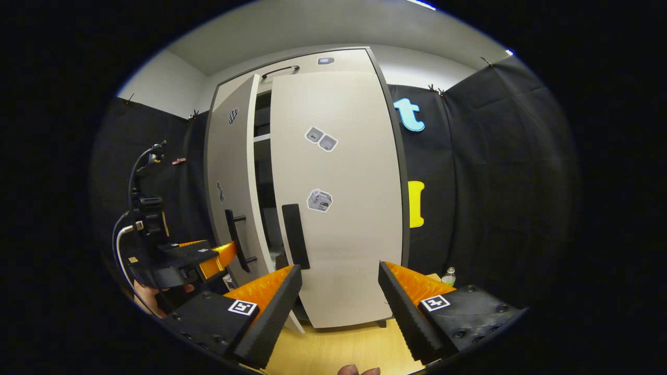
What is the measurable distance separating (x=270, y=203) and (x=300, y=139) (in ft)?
1.414

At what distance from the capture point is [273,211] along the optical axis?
684 mm

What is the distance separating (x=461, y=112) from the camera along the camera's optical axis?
2.440ft

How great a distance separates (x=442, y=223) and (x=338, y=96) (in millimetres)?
1077

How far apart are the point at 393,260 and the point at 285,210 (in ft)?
0.943

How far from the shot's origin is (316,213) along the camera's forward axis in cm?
36.0

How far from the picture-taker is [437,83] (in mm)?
895

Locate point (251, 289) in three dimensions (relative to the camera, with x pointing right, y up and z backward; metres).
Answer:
(-0.058, -0.078, -0.087)

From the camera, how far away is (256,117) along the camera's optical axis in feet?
1.747

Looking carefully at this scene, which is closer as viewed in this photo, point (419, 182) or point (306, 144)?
point (306, 144)

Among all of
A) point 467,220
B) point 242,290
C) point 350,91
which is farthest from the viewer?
point 467,220

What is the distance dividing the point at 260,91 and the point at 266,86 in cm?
2.3

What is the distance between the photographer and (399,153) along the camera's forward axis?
0.332 m

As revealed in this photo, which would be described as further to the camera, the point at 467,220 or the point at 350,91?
the point at 467,220

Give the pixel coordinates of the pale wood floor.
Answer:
[344, 349]

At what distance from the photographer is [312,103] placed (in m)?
0.337

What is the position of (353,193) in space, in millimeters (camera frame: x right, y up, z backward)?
(40, -5, -349)

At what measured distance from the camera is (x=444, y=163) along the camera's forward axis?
3.013ft
